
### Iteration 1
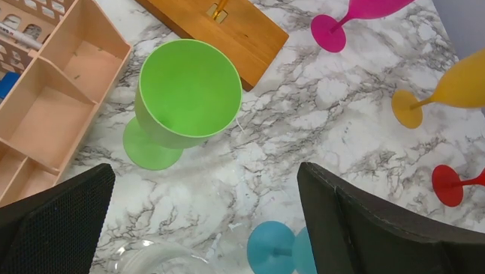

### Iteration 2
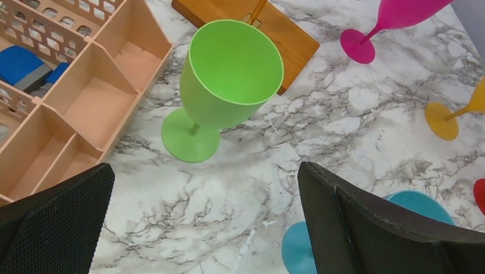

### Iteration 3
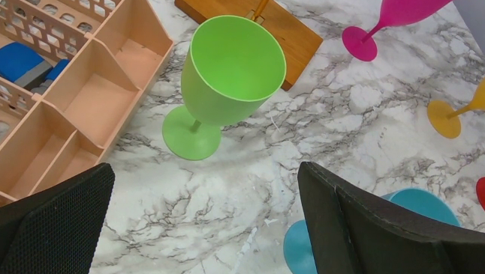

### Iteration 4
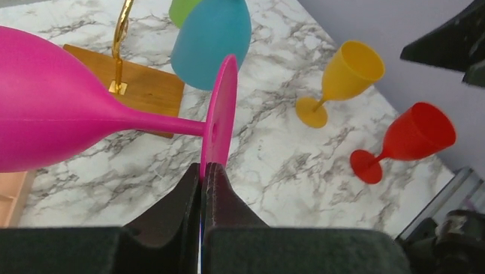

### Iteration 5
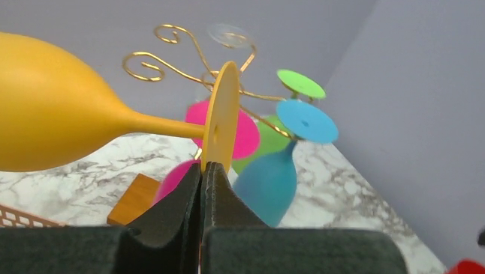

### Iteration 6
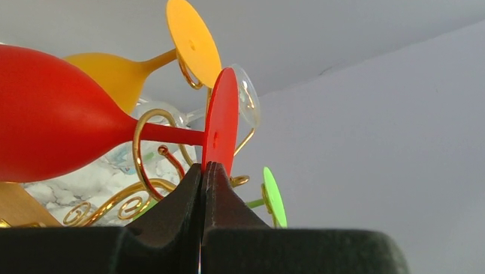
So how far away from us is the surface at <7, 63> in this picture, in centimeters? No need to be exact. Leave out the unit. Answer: 13
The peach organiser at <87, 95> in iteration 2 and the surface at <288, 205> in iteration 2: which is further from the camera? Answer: surface at <288, 205> in iteration 2
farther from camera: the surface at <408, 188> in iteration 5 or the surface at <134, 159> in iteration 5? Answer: surface at <408, 188> in iteration 5
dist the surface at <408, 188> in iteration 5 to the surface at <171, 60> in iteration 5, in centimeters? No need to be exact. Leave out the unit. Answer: 68
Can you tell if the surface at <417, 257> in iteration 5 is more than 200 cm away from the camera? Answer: no
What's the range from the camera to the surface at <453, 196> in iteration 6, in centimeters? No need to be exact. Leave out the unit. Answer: 72
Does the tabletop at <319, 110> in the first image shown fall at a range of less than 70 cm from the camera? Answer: yes
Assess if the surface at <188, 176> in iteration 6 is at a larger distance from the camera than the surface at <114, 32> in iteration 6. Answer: no
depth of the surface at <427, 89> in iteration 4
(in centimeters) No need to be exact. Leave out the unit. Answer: 76
